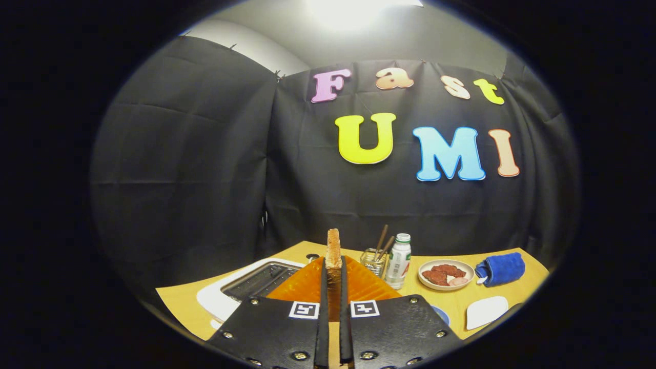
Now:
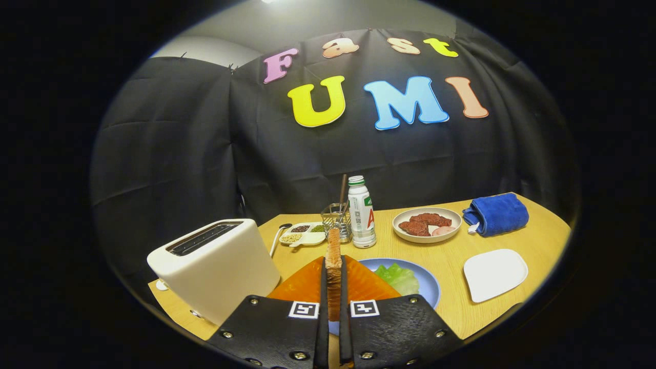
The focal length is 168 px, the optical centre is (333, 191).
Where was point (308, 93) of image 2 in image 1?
[357, 126]
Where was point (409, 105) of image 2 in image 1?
[452, 158]
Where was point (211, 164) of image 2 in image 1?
[242, 177]
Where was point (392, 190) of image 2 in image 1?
[419, 240]
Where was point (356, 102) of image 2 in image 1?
[403, 146]
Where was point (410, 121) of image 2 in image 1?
[450, 176]
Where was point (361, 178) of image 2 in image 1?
[407, 237]
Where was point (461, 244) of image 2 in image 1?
[469, 292]
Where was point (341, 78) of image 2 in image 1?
[392, 116]
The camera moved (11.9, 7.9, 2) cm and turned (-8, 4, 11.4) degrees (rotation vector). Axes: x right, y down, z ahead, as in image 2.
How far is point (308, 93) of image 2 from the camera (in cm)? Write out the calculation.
In image 1: (357, 126)
Lens distortion: too large to triangulate
Estimated depth ≈ 76.1 cm
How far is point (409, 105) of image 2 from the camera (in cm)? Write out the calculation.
In image 1: (452, 158)
Lens distortion: too large to triangulate
Estimated depth ≈ 62.0 cm
